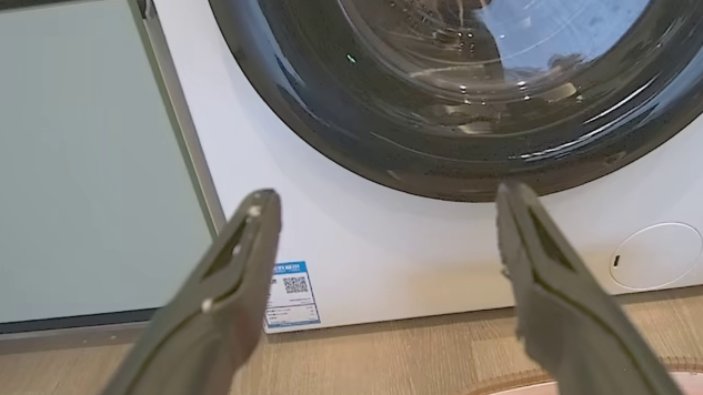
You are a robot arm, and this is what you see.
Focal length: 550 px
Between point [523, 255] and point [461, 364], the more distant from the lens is point [461, 364].
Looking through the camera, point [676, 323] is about 67.2 cm away.
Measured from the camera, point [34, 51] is 49.9 cm away.
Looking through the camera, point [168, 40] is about 47.9 cm away.
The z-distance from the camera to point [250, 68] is 46.4 cm.
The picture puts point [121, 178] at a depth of 59.0 cm.
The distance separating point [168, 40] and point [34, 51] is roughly 12.5 cm.
